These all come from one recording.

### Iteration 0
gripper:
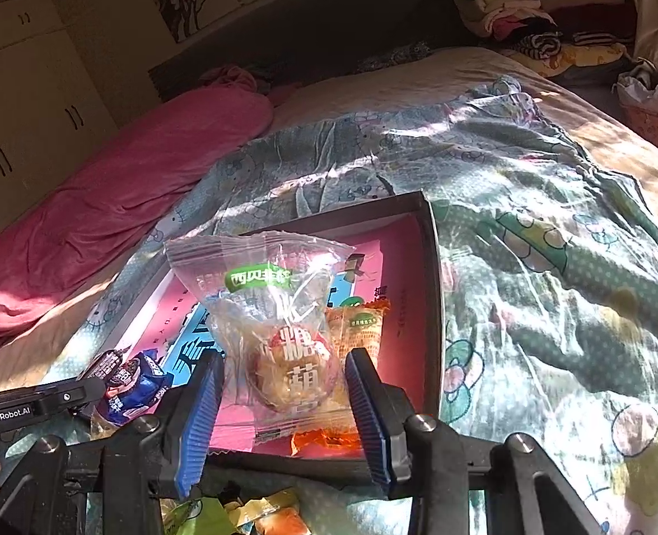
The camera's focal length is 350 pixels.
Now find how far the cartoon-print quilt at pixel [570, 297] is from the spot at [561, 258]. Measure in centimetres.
about 3.2 cm
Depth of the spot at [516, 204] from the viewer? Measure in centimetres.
about 28.4 cm

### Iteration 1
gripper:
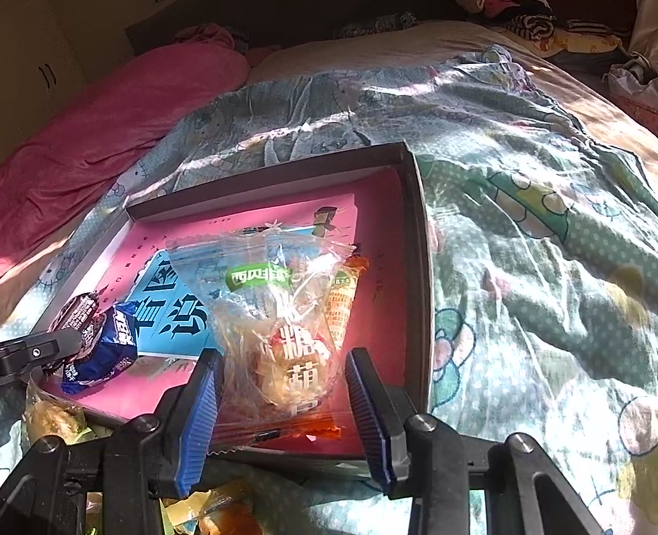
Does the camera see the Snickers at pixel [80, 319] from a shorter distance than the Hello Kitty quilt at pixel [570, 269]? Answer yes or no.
no
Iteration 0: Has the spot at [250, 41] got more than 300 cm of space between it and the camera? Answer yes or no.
no
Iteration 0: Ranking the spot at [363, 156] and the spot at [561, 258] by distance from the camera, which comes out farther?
the spot at [363, 156]
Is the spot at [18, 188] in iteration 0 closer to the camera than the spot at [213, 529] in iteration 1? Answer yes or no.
no
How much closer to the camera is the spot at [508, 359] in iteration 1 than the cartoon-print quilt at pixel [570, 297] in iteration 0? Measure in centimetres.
3.3 cm
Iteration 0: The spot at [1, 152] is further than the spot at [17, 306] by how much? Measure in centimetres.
about 96.5 cm
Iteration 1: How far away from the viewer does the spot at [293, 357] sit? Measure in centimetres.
about 9.5 cm
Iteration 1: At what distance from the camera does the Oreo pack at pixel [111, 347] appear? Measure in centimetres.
about 18.0 cm
